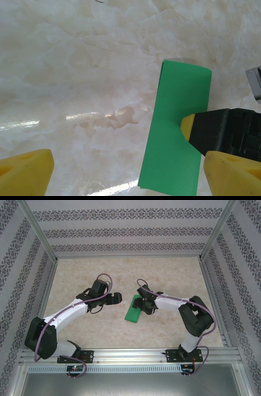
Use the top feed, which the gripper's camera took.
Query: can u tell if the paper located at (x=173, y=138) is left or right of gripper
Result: right
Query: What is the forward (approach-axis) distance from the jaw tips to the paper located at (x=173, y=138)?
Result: 5 in
